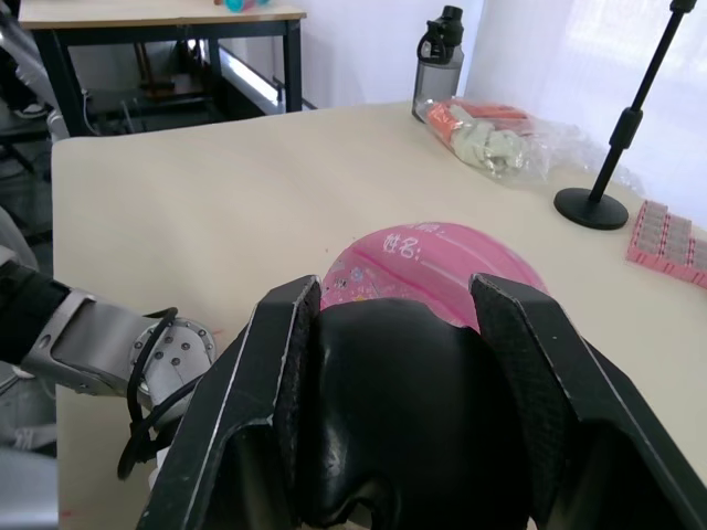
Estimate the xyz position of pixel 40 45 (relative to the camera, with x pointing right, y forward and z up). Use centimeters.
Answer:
(-87.9, 118.2, 59.8)

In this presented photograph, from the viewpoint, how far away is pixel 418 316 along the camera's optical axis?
3.38 inches

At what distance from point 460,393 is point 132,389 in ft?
0.880

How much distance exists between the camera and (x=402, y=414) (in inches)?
2.64

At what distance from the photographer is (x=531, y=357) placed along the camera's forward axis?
0.066 meters

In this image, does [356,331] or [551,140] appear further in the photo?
[551,140]

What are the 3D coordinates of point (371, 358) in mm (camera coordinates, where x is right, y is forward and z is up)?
(3, 74, -17)

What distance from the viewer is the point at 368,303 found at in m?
0.090

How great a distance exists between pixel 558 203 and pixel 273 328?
25.63 inches

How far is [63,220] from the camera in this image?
1.804 ft

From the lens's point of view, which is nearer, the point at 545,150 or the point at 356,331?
the point at 356,331

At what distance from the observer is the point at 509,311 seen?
0.244 feet

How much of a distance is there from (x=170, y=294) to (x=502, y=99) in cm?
85.0

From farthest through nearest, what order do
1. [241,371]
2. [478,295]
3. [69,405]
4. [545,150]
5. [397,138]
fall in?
[397,138] > [545,150] > [69,405] > [478,295] > [241,371]

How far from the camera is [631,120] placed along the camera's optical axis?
554mm

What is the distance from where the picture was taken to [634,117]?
552 mm

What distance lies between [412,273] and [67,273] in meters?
0.412

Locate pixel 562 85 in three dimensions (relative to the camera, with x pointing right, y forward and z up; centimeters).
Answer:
(40.9, 84.0, 34.4)

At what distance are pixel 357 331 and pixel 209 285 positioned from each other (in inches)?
16.68

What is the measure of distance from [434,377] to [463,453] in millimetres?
13

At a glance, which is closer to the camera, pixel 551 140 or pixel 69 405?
pixel 69 405

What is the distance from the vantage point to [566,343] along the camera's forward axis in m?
0.064

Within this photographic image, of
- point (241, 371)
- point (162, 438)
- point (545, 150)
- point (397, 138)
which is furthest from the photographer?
point (397, 138)
